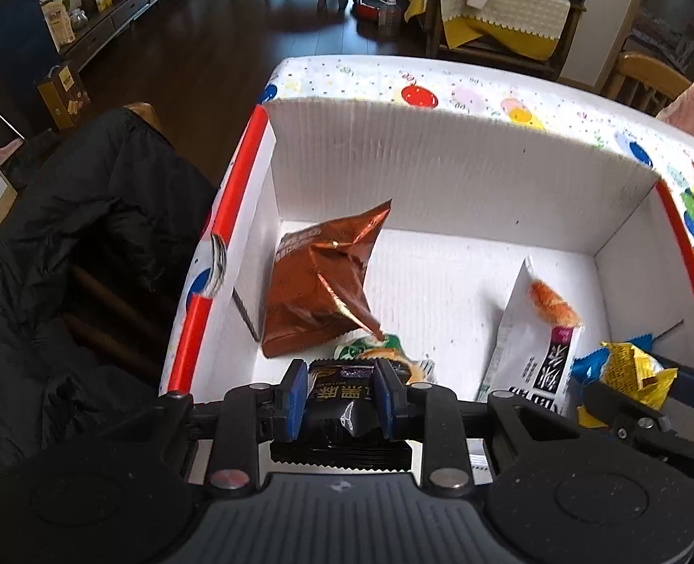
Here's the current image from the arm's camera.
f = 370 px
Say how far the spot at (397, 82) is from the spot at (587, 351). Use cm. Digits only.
34
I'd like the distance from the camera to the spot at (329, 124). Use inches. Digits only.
8
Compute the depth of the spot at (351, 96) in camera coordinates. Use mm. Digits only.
365
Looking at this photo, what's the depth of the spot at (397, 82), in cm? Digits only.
38
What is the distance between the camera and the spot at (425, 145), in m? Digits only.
0.21
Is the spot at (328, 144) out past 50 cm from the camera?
No
